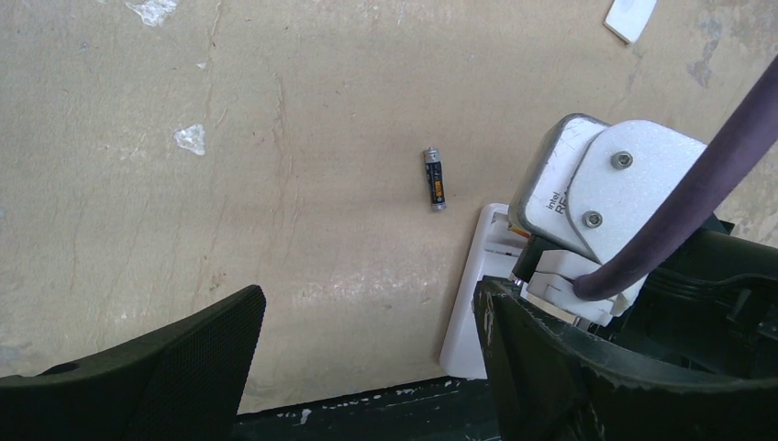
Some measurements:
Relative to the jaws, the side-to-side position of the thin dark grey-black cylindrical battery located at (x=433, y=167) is 3 cm right.
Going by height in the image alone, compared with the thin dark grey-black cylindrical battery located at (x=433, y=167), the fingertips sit lower.
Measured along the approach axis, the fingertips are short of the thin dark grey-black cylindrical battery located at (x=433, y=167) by 13 cm.
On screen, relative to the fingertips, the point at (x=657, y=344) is lower.
